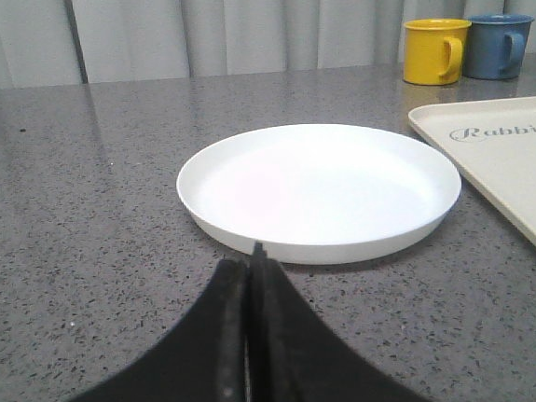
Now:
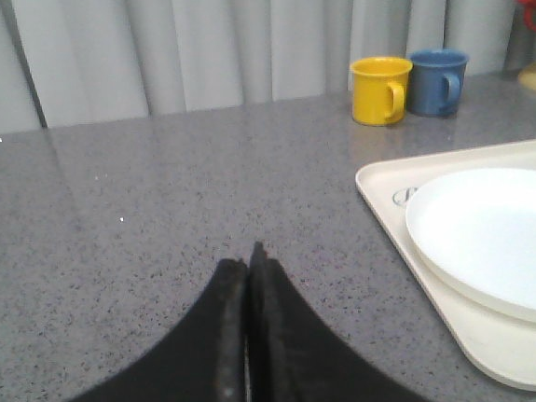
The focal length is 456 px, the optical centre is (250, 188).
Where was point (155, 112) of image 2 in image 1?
[196, 75]
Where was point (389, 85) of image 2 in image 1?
[446, 39]
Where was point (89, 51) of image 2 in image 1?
[134, 5]
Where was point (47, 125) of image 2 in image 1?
[88, 81]
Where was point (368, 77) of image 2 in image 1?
[424, 31]
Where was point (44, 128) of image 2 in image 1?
[84, 83]
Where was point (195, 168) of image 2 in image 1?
[233, 112]
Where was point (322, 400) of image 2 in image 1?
on the gripper
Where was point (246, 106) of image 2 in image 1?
[290, 71]
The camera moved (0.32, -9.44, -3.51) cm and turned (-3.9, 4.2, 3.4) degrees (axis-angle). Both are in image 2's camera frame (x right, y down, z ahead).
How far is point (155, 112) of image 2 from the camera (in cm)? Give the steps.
In image 1: (196, 75)
Lens distortion: small
Corrected for the turn = (196, 75) rotated by (3.9, -4.2, -3.4) degrees = (153, 44)
Disparity in y = 44 - 112 = -68 px
Pixels from centre = 44 - 188 = -144 px
Depth = (focal length × move down - pixels from centre × move ahead) / disparity = (456 × (-9.44) - (-144) × (-3.51)) / (-68) = (-4304.64 - 505.44) / (-68) = -4810.08 / (-68) = 70.7 cm
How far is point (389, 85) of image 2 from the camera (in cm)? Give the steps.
In image 1: (446, 39)
Lens distortion: small
Corrected for the turn = (446, 39) rotated by (3.9, -4.2, -3.4) degrees = (402, -2)
Disparity in y = -2 - 85 = -87 px
Pixels from centre = -2 - 188 = -190 px
Depth = (focal length × move down - pixels from centre × move ahead) / disparity = (456 × (-9.44) - (-190) × (-3.51)) / (-87) = (-4304.64 - 666.9) / (-87) = -4971.54 / (-87) = 57.1 cm
